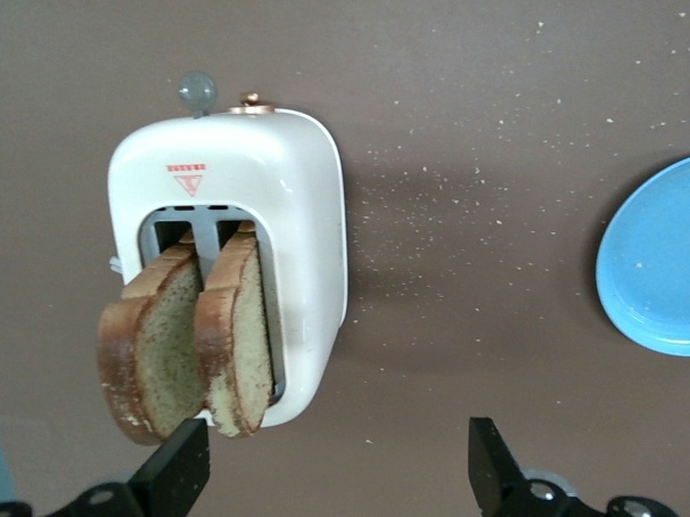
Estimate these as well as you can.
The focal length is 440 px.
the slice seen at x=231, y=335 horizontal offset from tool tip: left by 59 mm
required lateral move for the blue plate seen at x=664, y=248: right
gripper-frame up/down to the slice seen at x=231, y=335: up by 19 mm
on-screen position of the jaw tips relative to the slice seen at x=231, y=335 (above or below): below
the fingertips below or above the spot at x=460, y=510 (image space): above
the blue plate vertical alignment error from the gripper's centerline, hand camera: up by 51 mm
